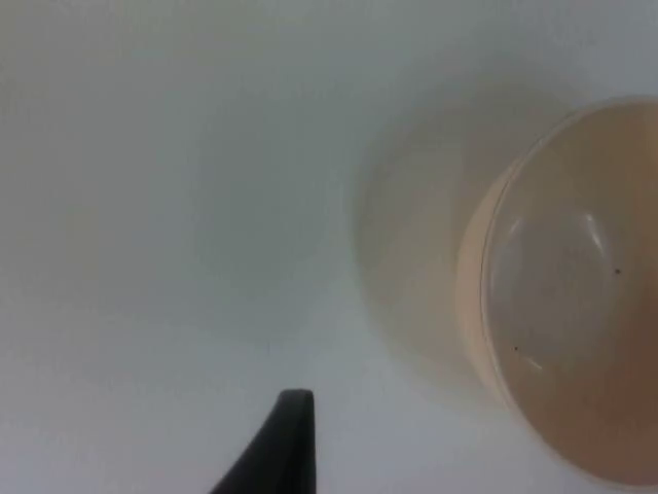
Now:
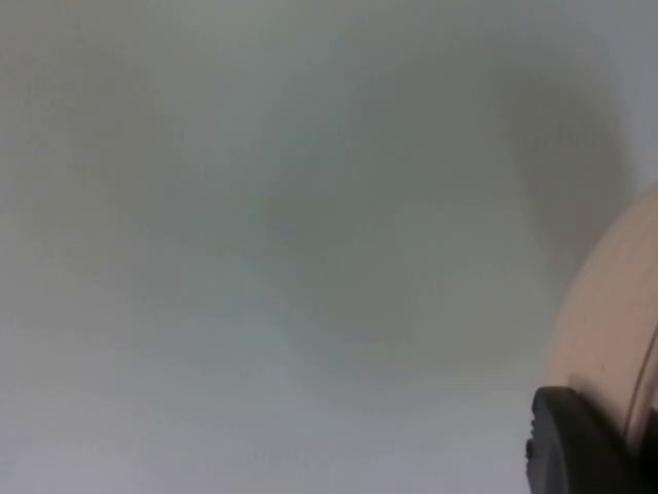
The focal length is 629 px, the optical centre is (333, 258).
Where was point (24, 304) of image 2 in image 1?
[43, 277]
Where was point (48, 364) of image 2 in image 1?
[58, 337]
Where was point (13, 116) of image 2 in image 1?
[61, 105]
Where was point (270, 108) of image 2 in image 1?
[291, 133]
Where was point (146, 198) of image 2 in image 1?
[172, 195]
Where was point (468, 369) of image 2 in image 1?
[433, 380]
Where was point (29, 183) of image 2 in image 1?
[66, 167]
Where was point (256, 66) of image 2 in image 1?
[283, 96]
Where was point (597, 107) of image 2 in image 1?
[552, 172]
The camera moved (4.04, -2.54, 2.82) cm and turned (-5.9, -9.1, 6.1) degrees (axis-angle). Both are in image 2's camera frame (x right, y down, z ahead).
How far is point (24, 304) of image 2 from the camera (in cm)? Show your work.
Same point in image 1: (43, 277)
Lens distortion: small
Without the rotation = (43, 277) rotated by (5.9, 9.1, -6.1) degrees = (157, 237)
Shift in x = 157 - 24 = 133 px
Pixels from centre = 157 - 333 = -176 px
Depth = (focal length * move right - pixels from centre * move ahead) / shift = (629 * 4.04 - (-176) * 2.82) / 133 = (2541.16 - (-496.32)) / 133 = 3037.48 / 133 = 22.8 cm
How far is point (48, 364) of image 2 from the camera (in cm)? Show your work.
Same point in image 1: (58, 337)
Lens distortion: small
Without the rotation = (58, 337) rotated by (5.9, 9.1, -6.1) degrees = (178, 291)
Shift in x = 178 - 48 = 130 px
Pixels from centre = 178 - 333 = -155 px
Depth = (focal length * move right - pixels from centre * move ahead) / shift = (629 * 4.04 - (-155) * 2.82) / 130 = (2541.16 - (-437.1)) / 130 = 2978.26 / 130 = 22.9 cm
